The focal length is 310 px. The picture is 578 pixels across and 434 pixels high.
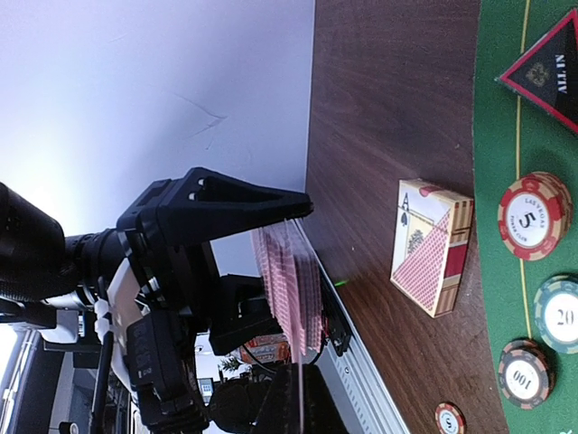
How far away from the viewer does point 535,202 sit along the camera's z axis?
114mm

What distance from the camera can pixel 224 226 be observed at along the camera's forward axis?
152mm

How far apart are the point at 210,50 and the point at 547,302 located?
1.712ft

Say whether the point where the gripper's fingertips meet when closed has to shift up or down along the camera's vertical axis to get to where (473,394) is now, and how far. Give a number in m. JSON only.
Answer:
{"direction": "down", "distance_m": 0.083}

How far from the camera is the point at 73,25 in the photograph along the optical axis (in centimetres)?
34.8

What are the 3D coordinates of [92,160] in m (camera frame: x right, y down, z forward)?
(-0.379, -0.102, 0.487)

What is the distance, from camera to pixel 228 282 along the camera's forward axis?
223 millimetres

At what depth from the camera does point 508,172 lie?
147mm

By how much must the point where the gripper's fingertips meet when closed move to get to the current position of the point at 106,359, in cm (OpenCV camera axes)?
(-7.8, 0.4, 0.7)

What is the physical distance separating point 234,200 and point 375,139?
18.0cm

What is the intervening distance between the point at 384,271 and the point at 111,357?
0.272 m

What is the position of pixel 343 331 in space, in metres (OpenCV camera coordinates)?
(0.072, 0.168, 0.416)

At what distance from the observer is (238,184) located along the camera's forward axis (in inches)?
7.14

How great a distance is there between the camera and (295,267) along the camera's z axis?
0.132m

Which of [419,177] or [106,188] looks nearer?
[419,177]

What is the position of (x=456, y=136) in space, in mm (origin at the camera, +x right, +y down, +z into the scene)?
(114, -54, 190)

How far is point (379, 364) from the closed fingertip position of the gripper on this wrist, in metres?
0.288

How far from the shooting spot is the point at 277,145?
0.549 meters

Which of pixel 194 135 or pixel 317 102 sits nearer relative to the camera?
pixel 317 102

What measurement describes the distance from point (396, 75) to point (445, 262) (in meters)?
0.166

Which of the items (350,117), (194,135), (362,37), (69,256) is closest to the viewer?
(69,256)

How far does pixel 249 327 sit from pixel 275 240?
0.071m

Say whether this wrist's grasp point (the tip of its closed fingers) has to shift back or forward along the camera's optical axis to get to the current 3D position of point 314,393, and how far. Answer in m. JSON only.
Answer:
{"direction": "back", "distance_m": 0.020}

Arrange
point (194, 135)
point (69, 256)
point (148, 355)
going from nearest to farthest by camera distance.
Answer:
1. point (148, 355)
2. point (69, 256)
3. point (194, 135)

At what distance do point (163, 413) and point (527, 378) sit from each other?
18.6 cm

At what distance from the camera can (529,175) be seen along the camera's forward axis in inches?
4.73

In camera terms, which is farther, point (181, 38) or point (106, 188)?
point (106, 188)
